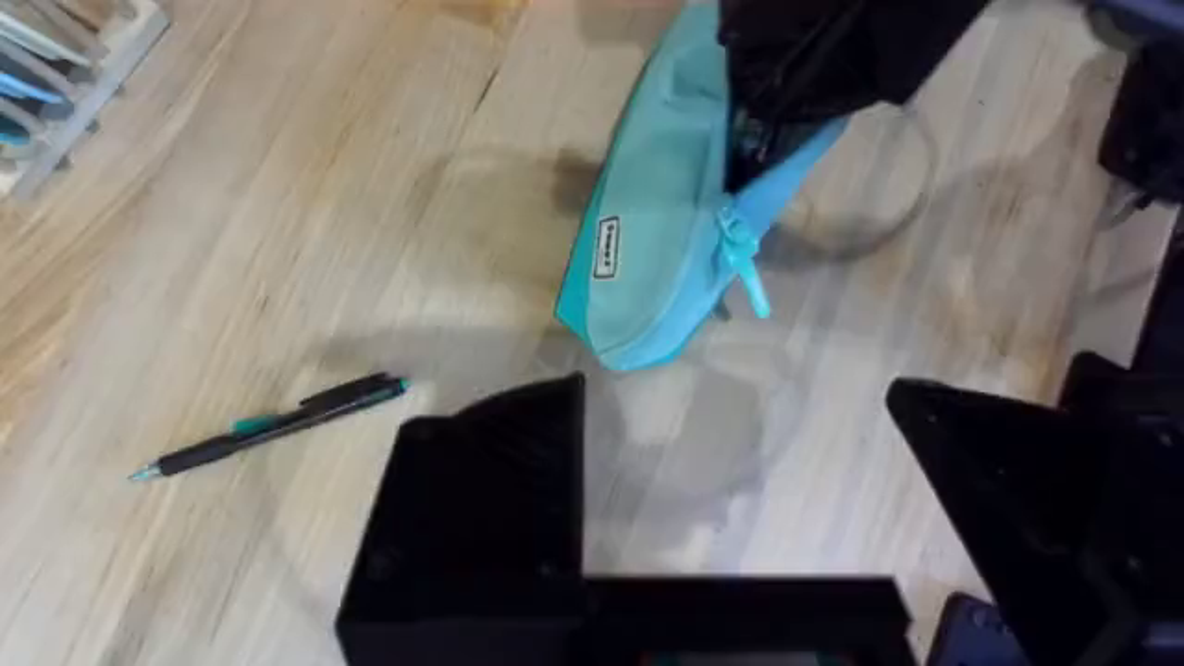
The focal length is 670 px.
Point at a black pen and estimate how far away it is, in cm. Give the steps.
Location: (346, 398)
Opposite edges: (136, 472), (401, 379)
Apparent size = √((401 - 136)² + (472 - 379)²) = 281 px
Actual size ≈ 14.3 cm
Depth = focal length · actual size / apparent size = 670 · 14.3 / 281 = 34.1 cm
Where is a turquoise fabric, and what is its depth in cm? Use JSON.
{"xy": [668, 241], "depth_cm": 32.5}
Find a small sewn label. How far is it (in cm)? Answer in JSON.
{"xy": [611, 224], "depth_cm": 34.9}
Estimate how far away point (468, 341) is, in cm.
38.2
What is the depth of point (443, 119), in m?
0.39
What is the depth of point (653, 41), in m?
0.41
